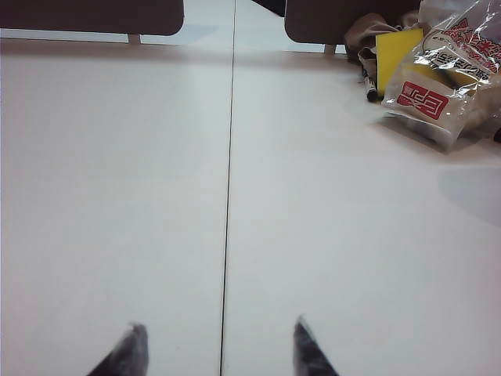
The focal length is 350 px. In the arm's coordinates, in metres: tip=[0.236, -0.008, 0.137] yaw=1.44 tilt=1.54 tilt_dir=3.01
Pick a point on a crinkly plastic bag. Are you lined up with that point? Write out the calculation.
Crinkly plastic bag: pixel (444, 88)
Where the gripper would land if lowered vertically: below the picture
Gap right in the picture ≈ 0.230 m
Gap up in the picture ≈ 0.373 m
Picture right, in the arm's axes = (cos(yaw), sin(yaw)) = (cos(1.44), sin(1.44)) = (0.130, 0.991)
Picture up, in the arm's axes = (-sin(yaw), cos(yaw)) = (-0.991, 0.130)
Move = gap right × picture right + gap up × picture up = 0.230 × (0.130, 0.991) + 0.373 × (-0.991, 0.130) = (-0.340, 0.276) m
Goal = tip + move = (0.236, -0.008) + (-0.340, 0.276) = (-0.104, 0.268) m
Distance to move = √((-0.340)² + 0.276²) = 0.438 m
Lined up (within 0.02 m)? 0.438 ≥ 0.02, so no
